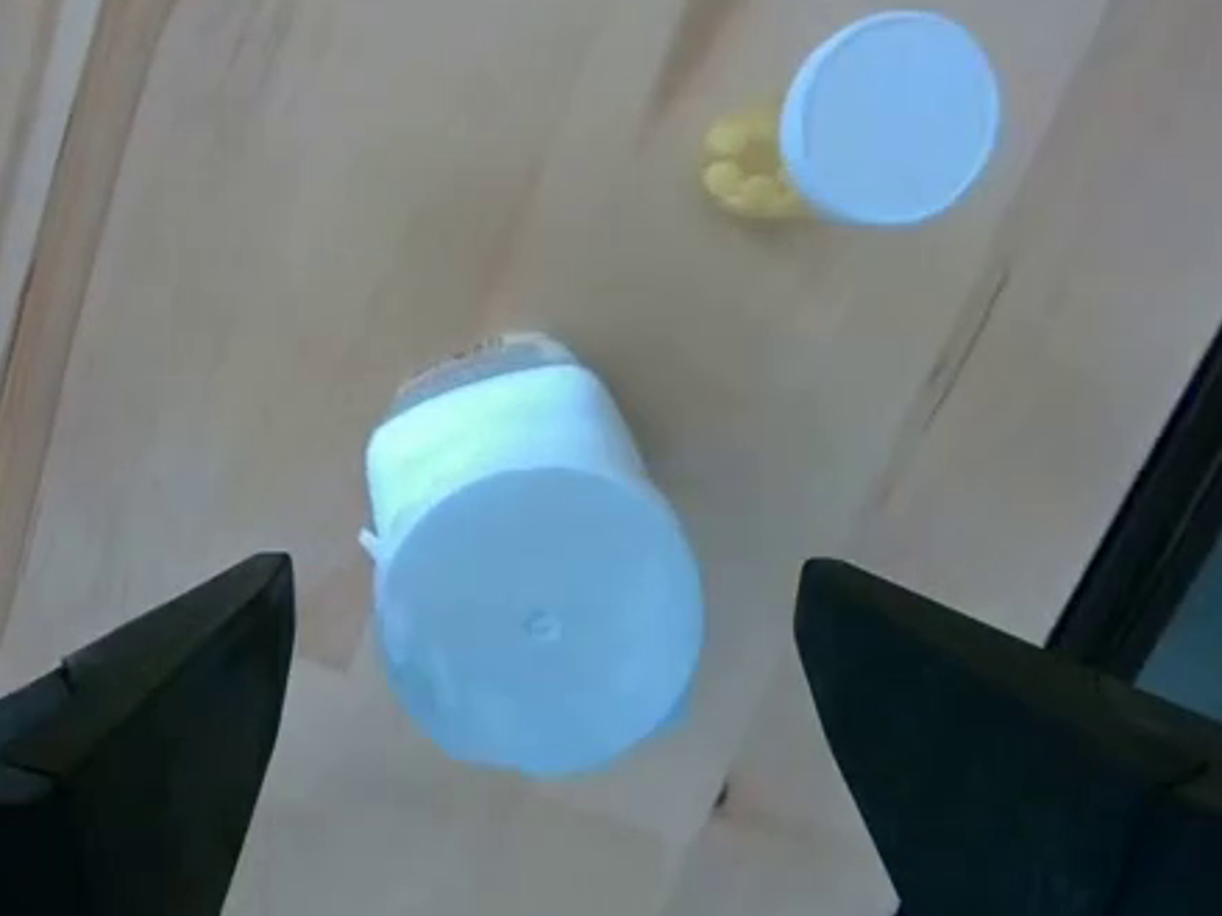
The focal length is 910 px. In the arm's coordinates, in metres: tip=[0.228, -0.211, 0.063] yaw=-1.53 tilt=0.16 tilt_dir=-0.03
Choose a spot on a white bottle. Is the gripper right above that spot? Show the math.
White bottle: pixel (527, 597)
Where the gripper would land: (566, 603)
Error right in the image ≈ -0.005 m
Error up in the image ≈ 0.005 m
Image right, in the arm's axes = (cos(yaw), sin(yaw)) = (cos(-1.53), sin(-1.53)) = (0.041, -0.999)
Image up, in the arm's axes = (-sin(yaw), cos(yaw)) = (0.999, 0.041)
Move = error right × image right + error up × image up = -0.005 × (0.041, -0.999) + 0.005 × (0.999, 0.041) = (0.005, 0.005) m
Goal = tip + move = (0.228, -0.211) + (0.005, 0.005) = (0.233, -0.206) m
Length of the move = √(0.005² + 0.005²) = 0.007 m
Lined up (within 0.02 m)? 0.007 < 0.02, so yes
